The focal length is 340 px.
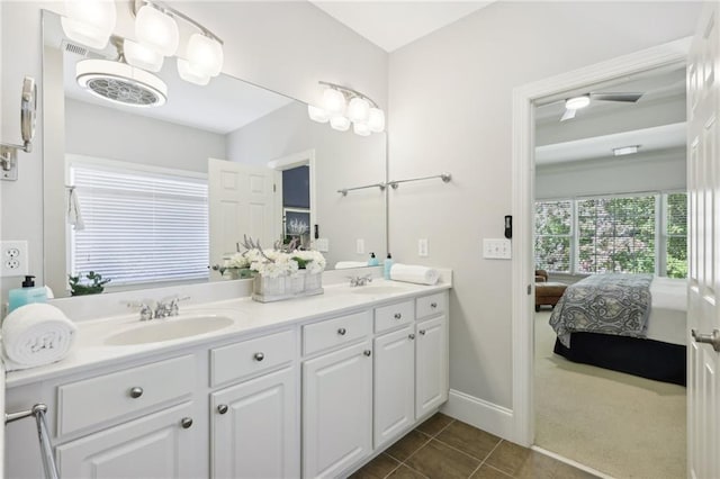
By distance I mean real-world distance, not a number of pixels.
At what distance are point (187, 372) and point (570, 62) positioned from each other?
2313 mm

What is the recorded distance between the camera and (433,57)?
2408 millimetres

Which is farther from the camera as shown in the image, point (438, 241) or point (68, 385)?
point (438, 241)

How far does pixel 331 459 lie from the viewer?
5.02 ft

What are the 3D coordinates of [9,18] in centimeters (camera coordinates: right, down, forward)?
(-124, -78, 120)

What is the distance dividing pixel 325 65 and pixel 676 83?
334 centimetres

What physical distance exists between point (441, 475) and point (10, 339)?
71.9 inches

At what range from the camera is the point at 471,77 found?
2213 mm

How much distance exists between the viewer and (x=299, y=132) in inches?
85.6

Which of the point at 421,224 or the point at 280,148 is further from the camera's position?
the point at 421,224

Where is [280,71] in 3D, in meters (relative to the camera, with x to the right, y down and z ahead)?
(-0.47, -1.00, 2.02)

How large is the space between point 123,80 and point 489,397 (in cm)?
256

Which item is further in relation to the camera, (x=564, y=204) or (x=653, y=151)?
(x=564, y=204)

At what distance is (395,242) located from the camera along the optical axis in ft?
8.67

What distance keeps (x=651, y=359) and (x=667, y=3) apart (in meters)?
2.61

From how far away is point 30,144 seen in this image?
1.21m

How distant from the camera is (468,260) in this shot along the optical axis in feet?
7.30

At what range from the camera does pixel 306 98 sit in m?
2.17

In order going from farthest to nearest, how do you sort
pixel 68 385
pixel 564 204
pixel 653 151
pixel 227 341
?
1. pixel 564 204
2. pixel 653 151
3. pixel 227 341
4. pixel 68 385

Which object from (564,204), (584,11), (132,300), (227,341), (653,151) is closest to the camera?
(227,341)

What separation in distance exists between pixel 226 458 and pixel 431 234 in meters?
1.76

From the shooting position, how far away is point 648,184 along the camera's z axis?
5.38 metres

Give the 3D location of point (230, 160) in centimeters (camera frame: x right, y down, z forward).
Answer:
(-71, -43, 185)
